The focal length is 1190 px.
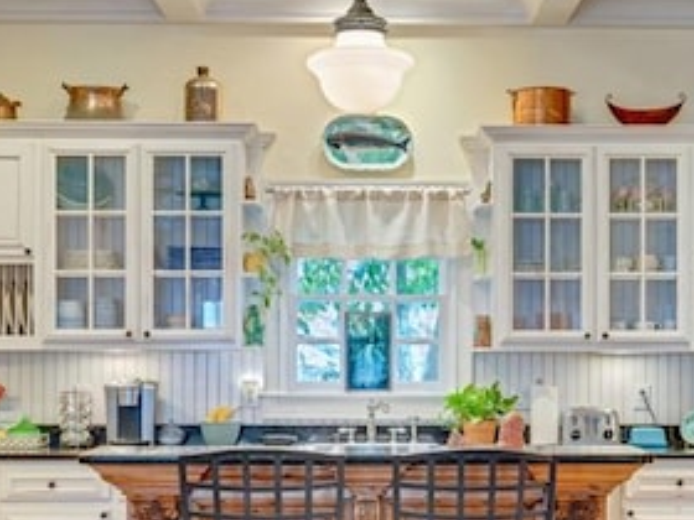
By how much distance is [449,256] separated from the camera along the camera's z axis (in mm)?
6477

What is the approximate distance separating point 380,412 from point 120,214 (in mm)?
1731

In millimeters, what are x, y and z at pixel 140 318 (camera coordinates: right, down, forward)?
(-1060, 304, 6144)

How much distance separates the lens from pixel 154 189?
623cm

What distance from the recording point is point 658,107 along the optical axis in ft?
21.3

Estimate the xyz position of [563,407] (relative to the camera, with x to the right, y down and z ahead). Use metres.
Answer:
(1.18, 0.80, 6.38)

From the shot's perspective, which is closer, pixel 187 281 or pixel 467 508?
pixel 467 508

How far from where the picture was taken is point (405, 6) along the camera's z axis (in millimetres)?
6363

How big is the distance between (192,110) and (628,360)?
2.70 m

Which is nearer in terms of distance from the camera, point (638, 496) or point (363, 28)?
point (363, 28)

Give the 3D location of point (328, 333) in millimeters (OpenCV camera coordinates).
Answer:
(-102, 411, 6619)

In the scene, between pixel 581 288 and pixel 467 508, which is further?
pixel 581 288

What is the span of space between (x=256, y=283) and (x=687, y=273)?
2.30 meters

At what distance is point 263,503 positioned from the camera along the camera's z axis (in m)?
3.81

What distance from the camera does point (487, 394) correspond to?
462 centimetres

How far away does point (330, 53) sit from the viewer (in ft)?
14.2

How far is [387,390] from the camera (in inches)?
259

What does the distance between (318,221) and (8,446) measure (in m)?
2.00

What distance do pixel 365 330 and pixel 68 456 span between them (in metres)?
1.77

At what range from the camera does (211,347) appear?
6.25m

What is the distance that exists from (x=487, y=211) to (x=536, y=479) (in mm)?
2861
